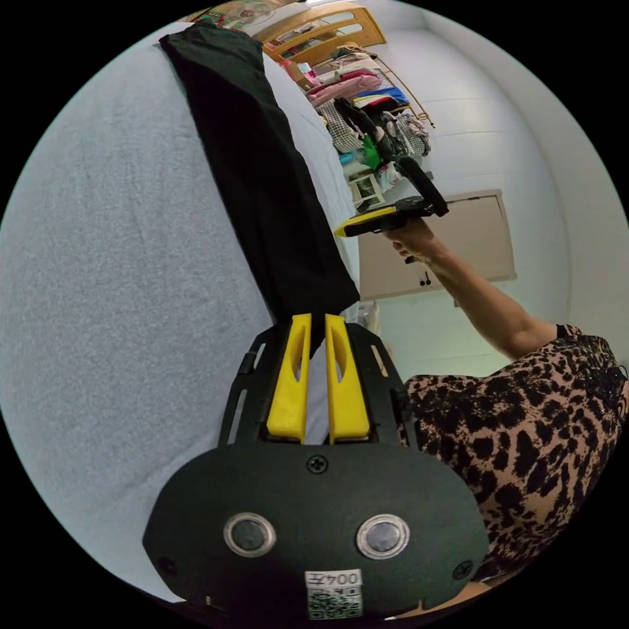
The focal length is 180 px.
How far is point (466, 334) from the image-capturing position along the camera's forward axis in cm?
230.4

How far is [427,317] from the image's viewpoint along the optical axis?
255.8 centimetres

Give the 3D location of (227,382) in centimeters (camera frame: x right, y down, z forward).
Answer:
(-9.3, 6.6, 17.3)

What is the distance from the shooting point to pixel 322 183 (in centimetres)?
38.5

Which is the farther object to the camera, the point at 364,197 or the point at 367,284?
the point at 367,284

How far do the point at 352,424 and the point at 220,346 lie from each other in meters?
0.157

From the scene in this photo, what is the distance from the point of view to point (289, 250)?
0.246 m

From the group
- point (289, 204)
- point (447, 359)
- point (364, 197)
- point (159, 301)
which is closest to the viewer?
point (159, 301)

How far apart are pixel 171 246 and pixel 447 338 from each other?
324.7 centimetres

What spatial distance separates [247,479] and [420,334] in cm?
315.6

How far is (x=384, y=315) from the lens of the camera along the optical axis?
288.6cm

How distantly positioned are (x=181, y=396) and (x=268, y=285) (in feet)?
0.530

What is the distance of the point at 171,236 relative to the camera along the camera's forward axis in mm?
132

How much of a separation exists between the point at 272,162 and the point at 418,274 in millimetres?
2710

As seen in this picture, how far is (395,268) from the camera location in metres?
2.517

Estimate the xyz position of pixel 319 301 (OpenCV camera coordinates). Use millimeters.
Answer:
(5, -29, 288)

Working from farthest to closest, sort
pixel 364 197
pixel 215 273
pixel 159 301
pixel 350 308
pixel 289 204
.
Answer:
pixel 364 197, pixel 350 308, pixel 289 204, pixel 215 273, pixel 159 301

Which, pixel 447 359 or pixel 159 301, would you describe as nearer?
pixel 159 301

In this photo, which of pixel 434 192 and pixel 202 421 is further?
pixel 434 192

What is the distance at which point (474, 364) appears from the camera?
233.7 centimetres

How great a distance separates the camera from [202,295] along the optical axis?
6.32 inches

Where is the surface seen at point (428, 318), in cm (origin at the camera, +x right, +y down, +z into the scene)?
(175.0, -2.2, 255.5)

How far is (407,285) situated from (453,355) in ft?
4.638
